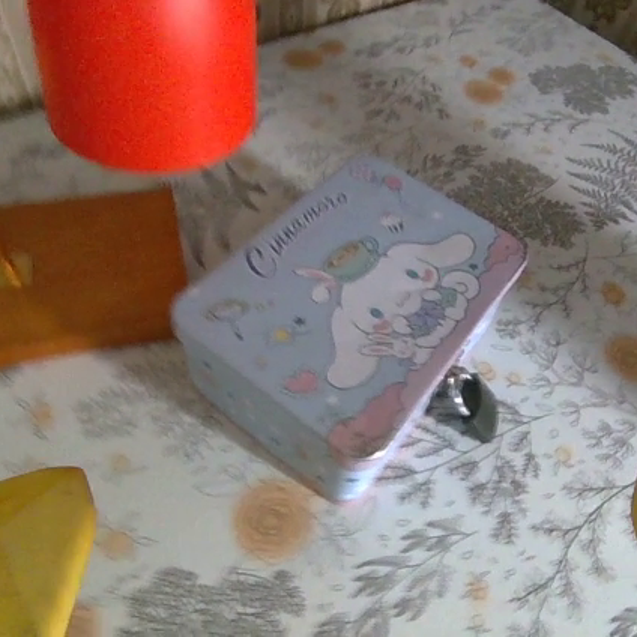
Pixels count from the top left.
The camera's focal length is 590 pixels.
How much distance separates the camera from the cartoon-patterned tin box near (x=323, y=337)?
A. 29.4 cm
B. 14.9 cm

A

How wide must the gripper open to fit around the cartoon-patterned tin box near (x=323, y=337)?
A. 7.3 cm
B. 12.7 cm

B

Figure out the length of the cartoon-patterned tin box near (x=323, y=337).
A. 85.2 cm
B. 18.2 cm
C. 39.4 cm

B

